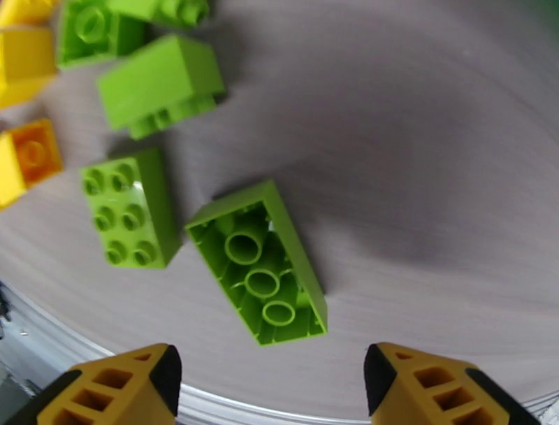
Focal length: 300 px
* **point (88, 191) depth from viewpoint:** 100 mm.
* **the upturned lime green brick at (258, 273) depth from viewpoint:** 110 mm.
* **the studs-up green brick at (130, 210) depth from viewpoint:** 101 mm.
